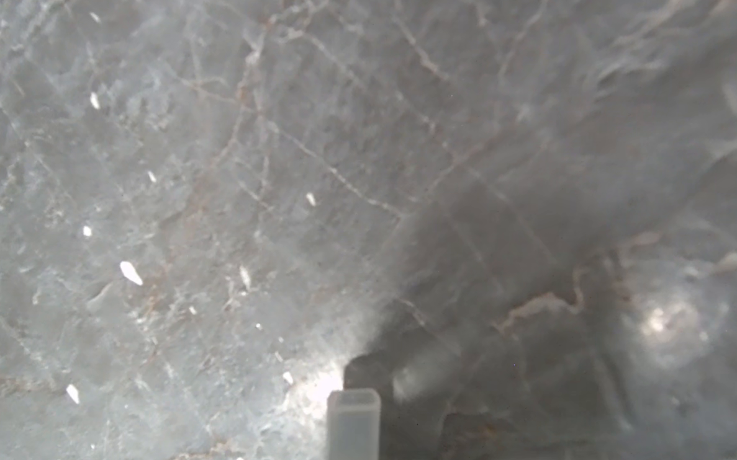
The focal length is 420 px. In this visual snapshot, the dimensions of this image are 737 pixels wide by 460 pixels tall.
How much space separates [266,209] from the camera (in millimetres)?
89

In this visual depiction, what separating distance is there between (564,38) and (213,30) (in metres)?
0.06

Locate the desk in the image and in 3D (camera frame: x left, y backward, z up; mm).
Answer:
(640, 100), at (-42, -64, 18)

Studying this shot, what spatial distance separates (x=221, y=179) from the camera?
3.56 inches

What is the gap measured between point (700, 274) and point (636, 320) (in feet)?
0.04

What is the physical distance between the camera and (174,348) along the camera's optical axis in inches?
4.23

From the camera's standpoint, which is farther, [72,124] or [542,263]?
[72,124]

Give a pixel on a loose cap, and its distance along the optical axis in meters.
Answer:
(351,455), 0.096 meters

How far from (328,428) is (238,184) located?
0.185 feet

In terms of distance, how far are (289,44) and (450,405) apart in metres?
0.07

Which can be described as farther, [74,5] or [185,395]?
[185,395]

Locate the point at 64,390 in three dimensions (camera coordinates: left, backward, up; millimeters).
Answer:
(92, -127, -46)

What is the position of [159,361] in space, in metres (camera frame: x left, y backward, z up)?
(0.055, -0.110, -0.033)

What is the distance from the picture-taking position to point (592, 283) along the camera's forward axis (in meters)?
0.07

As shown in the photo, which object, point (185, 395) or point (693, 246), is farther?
point (185, 395)

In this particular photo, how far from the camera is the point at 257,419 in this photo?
0.10 meters

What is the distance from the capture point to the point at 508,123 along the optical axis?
7.1cm

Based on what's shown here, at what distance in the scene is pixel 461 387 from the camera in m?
0.09

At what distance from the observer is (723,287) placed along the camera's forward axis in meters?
0.07
